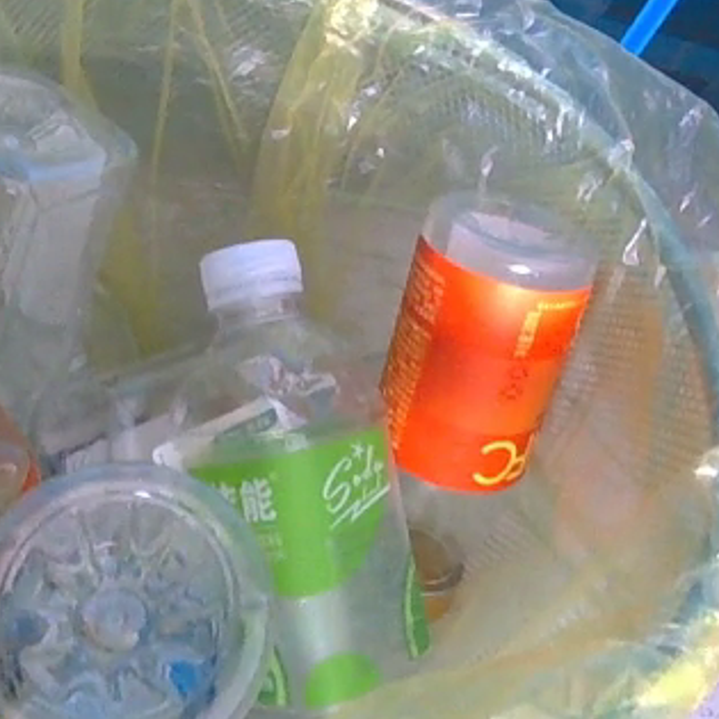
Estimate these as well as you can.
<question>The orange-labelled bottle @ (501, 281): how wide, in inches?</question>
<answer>roughly 2.2 inches</answer>
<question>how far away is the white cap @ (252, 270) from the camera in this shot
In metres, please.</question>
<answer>I'd say 0.286 metres.</answer>
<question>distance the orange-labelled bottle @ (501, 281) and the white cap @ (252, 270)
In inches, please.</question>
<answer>That's roughly 3.2 inches.</answer>
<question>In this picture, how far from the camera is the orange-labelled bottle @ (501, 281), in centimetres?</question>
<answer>Looks like 26.6 centimetres.</answer>
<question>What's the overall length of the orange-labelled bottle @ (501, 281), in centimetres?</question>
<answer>About 9.8 centimetres, I think.</answer>
